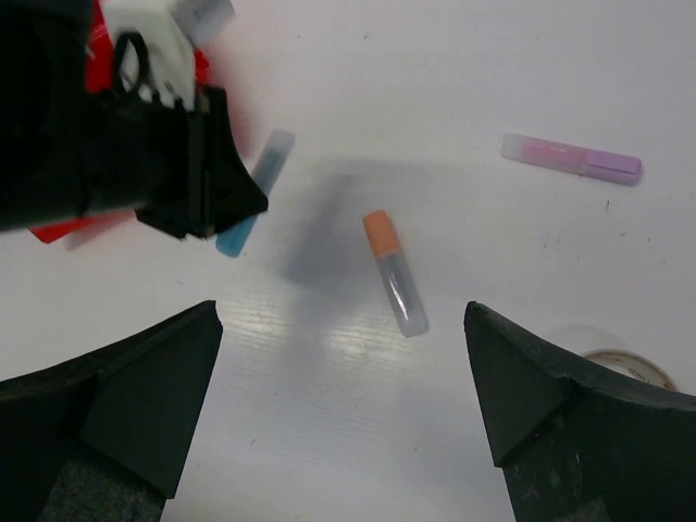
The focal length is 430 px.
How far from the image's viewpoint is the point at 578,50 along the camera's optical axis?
41.7cm

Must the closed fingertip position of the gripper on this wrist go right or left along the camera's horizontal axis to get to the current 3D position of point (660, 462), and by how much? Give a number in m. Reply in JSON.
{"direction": "right", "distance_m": 0.045}

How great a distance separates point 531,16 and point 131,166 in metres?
0.42

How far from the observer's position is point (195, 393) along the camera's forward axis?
12.7cm

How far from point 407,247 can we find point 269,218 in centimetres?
14.7

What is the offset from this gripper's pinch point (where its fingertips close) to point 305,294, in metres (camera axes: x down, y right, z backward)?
(0.016, -0.044, -0.260)

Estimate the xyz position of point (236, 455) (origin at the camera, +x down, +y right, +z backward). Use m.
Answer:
(0.177, -0.109, -0.381)

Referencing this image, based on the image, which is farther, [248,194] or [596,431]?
[248,194]

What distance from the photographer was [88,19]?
16.7 cm

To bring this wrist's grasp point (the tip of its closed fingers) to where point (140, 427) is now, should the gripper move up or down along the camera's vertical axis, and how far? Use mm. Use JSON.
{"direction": "down", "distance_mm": 20}

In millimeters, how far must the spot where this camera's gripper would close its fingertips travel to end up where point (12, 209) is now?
156

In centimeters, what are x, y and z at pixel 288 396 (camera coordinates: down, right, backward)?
(12.5, -6.2, -38.5)

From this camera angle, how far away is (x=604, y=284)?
1.157 ft

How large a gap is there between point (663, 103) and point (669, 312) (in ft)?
0.63

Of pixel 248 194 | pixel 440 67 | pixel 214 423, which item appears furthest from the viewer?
pixel 440 67

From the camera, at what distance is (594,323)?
34.6cm

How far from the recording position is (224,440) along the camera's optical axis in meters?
0.39

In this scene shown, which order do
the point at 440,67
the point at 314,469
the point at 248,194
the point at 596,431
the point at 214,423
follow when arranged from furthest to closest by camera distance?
the point at 440,67
the point at 214,423
the point at 314,469
the point at 248,194
the point at 596,431

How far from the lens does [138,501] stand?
96 millimetres

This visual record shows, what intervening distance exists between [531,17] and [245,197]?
35.4 cm

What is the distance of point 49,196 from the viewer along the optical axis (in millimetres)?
196

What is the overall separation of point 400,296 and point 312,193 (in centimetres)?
14.2

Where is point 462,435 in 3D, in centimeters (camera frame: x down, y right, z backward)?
(14.4, 8.5, -34.5)

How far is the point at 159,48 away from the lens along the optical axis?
231mm

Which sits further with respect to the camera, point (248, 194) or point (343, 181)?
point (343, 181)

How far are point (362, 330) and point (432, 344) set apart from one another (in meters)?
0.06

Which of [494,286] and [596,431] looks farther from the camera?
[494,286]
